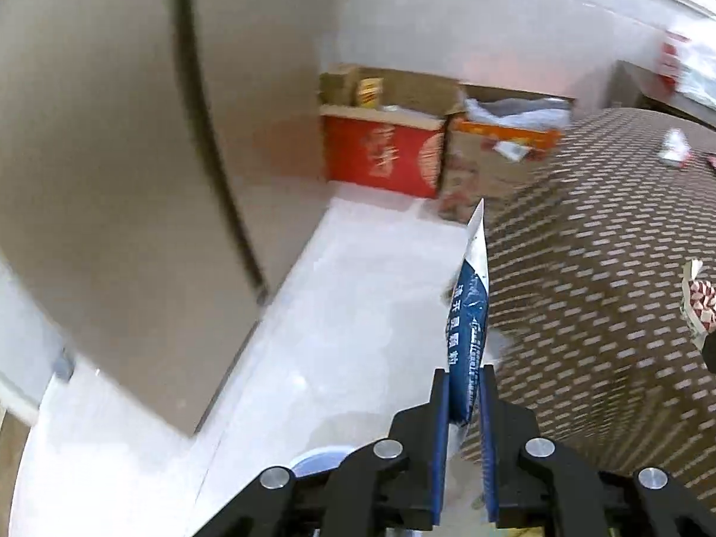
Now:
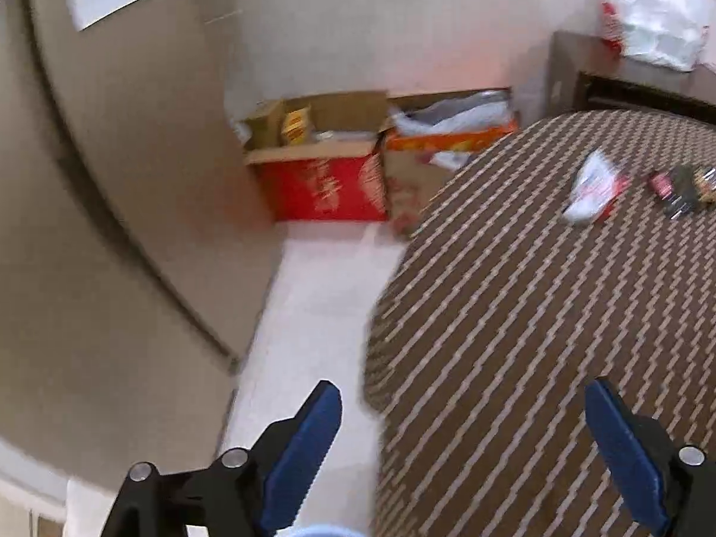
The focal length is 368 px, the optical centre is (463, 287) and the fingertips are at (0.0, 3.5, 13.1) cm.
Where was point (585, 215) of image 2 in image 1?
[671, 160]
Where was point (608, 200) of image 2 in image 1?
[684, 159]
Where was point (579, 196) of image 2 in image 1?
[667, 149]
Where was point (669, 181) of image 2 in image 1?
out of view
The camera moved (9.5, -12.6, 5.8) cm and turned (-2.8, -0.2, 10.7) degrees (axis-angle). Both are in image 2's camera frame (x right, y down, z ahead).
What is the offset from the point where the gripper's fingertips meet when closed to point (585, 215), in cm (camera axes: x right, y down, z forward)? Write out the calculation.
In image 1: (671, 160)
Lens distortion: too large to triangulate
Depth ≈ 24.0 cm
Right of the camera ≈ 8.3 cm
Down from the camera ≈ -4.9 cm
From the fingertips = (right, down, depth) − fingertips = (8.3, -4.9, 24.0) − (0.0, 3.5, 13.1) = (8.3, -8.4, 10.9) cm
Would the fingertips close on that exact spot? no
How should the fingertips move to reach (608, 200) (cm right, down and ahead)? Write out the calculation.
In image 1: (684, 159)
Lens distortion: too large to triangulate
Depth ≈ 24.8 cm
Right of the camera ≈ 10.5 cm
Down from the camera ≈ -6.3 cm
From the fingertips = (right, down, depth) − fingertips = (10.5, -6.3, 24.8) − (0.0, 3.5, 13.1) = (10.5, -9.8, 11.7) cm
Would the fingertips close on that exact spot? no
